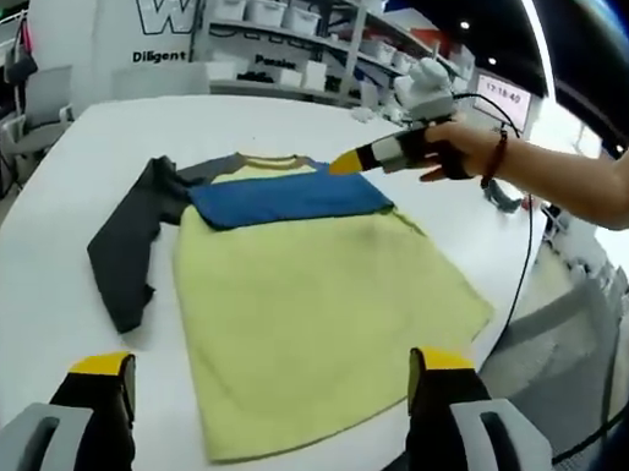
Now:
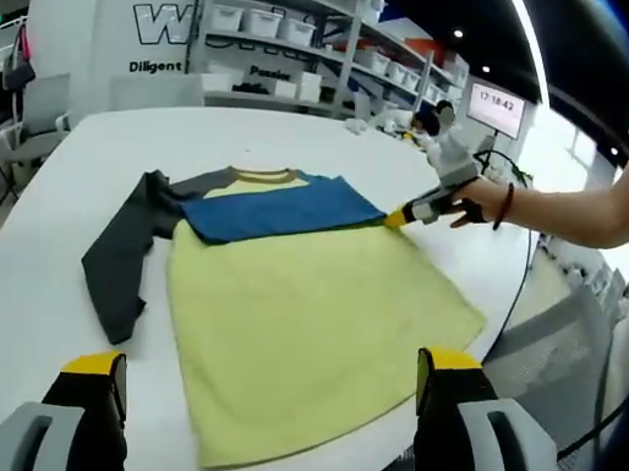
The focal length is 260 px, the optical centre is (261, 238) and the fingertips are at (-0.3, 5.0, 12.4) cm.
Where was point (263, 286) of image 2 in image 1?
[271, 273]
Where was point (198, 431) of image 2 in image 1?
[207, 423]
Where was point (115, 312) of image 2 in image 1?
[122, 299]
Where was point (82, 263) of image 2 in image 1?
[88, 251]
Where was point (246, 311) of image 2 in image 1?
[255, 298]
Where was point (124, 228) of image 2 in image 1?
[130, 214]
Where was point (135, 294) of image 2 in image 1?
[142, 281]
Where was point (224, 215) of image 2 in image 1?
[231, 201]
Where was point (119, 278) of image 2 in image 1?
[126, 265]
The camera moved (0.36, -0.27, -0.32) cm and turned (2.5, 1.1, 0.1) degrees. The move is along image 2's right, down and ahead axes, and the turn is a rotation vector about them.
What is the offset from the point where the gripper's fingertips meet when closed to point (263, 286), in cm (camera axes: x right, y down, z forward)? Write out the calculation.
In image 1: (271, 273)
Lens distortion: small
Without the rotation = (271, 273) rotated by (-2.5, -1.1, -0.1) degrees = (266, 285)
Disparity in x = 266 - 263 = 3 px, too small to triangulate
Depth by eye ≈ 25.9 cm
Right of the camera = (x - centre x) * depth / focal length = (263 - 261) * 25.9 / 260 = 0.2 cm
Down from the camera = (y - centre y) * depth / focal length = (286 - 238) * 25.9 / 260 = 4.8 cm
From the fingertips = (right, down, depth) - fingertips = (0.2, 4.8, 25.9) - (-0.3, 5.0, 12.4) = (0.5, -0.2, 13.5) cm
Would closing now pinch that exact spot? no
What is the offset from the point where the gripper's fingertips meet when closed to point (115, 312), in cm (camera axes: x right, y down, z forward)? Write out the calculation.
In image 1: (122, 299)
Lens distortion: too large to triangulate
Depth by eye ≈ 18.7 cm
Right of the camera ≈ -12.2 cm
Down from the camera ≈ 6.2 cm
From the fingertips = (right, down, depth) - fingertips = (-12.2, 6.2, 18.7) - (-0.3, 5.0, 12.4) = (-11.9, 1.2, 6.3) cm
Would closing now pinch that exact spot? no
